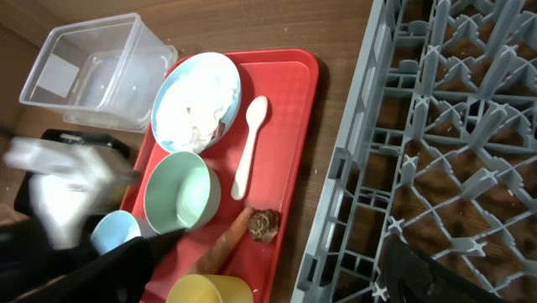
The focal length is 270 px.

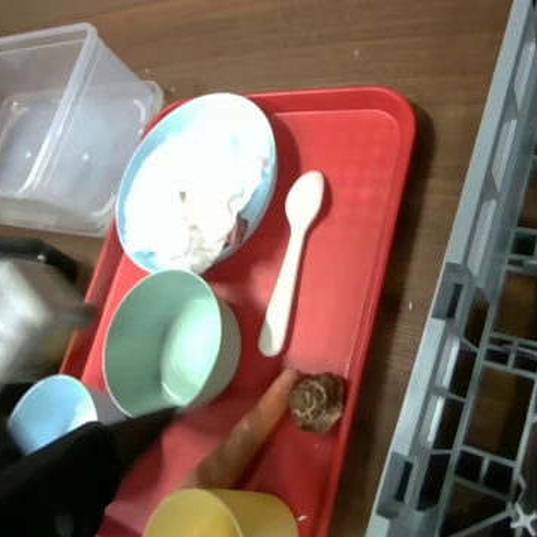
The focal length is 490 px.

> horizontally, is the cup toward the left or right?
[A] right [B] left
B
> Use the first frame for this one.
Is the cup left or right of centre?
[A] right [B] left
B
